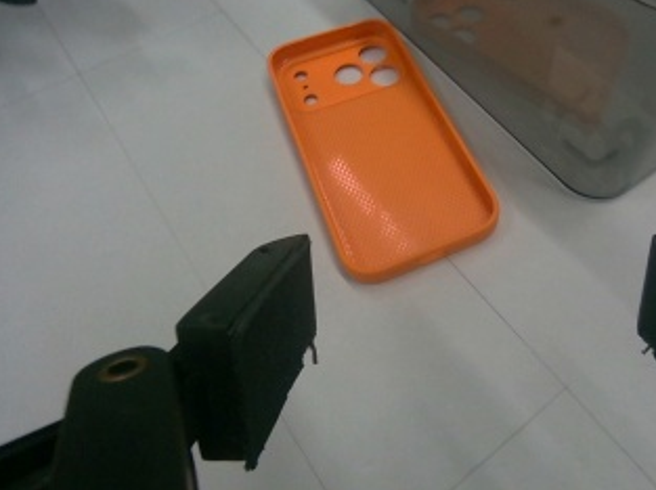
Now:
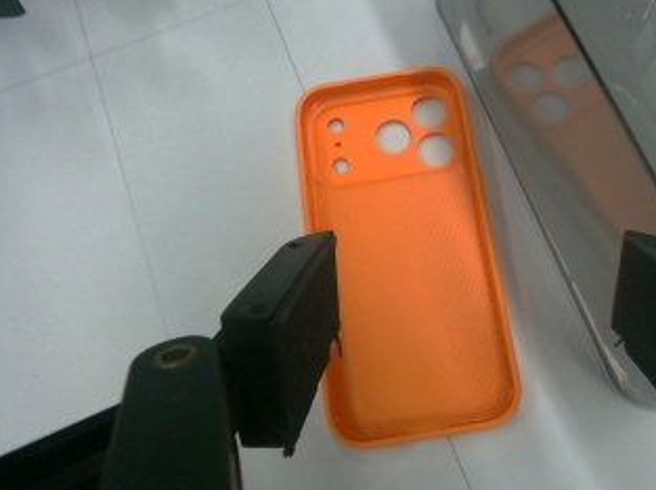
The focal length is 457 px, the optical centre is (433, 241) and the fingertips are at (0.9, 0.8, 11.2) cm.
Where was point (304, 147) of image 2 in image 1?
[279, 91]
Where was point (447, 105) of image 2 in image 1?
[386, 47]
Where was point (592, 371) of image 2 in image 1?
[550, 189]
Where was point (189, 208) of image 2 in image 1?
[186, 153]
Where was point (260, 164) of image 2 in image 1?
[243, 113]
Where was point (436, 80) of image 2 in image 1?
[375, 30]
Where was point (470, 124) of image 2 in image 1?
[409, 53]
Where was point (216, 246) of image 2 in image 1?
[215, 174]
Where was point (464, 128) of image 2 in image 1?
[404, 56]
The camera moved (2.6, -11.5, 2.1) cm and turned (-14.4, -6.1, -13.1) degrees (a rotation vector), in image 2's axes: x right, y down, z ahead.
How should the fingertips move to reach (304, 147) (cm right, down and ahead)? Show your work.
In image 1: (279, 91)
Lens distortion: small
With the camera's turn undone = (279, 91) rotated by (14.4, 6.1, 13.1) degrees = (370, -74)
Parallax in y = -74 − 147 = -221 px
Pixels from centre = -74 − 241 = -315 px
Depth = (focal length × move down − pixels from centre × move ahead) ÷ parallax = (457 × (-11.5) − (-315) × 2.1) ÷ (-221) = (-5255.5 − (-661.5)) ÷ (-221) = -4594 ÷ (-221) = 20.8 cm
Right of the camera = (x − centre x) × depth ÷ focal length = (304 − 433) × 20.8 ÷ 457 = -5.9 cm
Down from the camera = (y − centre y) × depth ÷ focal length = (147 − 241) × 20.8 ÷ 457 = -4.3 cm
Offset = (right, down, depth) − fingertips = (-5.9, -4.3, 20.8) − (0.9, 0.8, 11.2) = (-6.8, -5.1, 9.6) cm
Between the fingers? no
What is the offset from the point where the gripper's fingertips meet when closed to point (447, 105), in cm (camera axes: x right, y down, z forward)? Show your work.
In image 1: (386, 47)
Lens distortion: small
With the camera's turn undone = (386, 47) rotated by (14.4, 6.1, 13.1) degrees = (498, -108)
Parallax in y = -108 − 105 = -213 px
Pixels from centre = -108 − 241 = -349 px
Depth = (focal length × move down − pixels from centre × move ahead) ÷ parallax = (457 × (-11.5) − (-349) × 2.1) ÷ (-213) = (-5255.5 − (-732.9)) ÷ (-213) = -4522.6 ÷ (-213) = 21.2 cm
Right of the camera = (x − centre x) × depth ÷ focal length = (447 − 433) × 21.2 ÷ 457 = 0.6 cm
Down from the camera = (y − centre y) × depth ÷ focal length = (105 − 241) × 21.2 ÷ 457 = -6.3 cm
Offset = (right, down, depth) − fingertips = (0.6, -6.3, 21.2) − (0.9, 0.8, 11.2) = (-0.3, -7.1, 10.0) cm
Between the fingers? no
